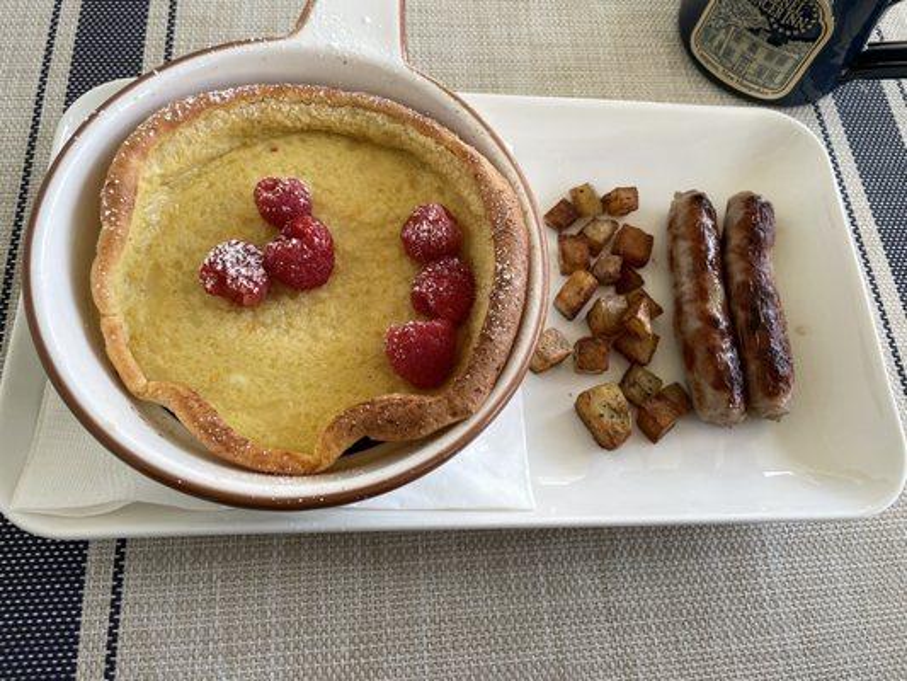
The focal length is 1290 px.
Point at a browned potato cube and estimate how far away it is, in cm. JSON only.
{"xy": [604, 414], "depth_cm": 50.0}
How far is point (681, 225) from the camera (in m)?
0.54
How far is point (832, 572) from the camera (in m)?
0.51
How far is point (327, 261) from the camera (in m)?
0.47
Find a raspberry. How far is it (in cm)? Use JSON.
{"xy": [422, 351], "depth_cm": 45.3}
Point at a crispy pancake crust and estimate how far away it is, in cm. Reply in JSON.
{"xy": [366, 412], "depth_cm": 43.8}
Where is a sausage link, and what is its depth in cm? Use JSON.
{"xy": [703, 310], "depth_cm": 51.3}
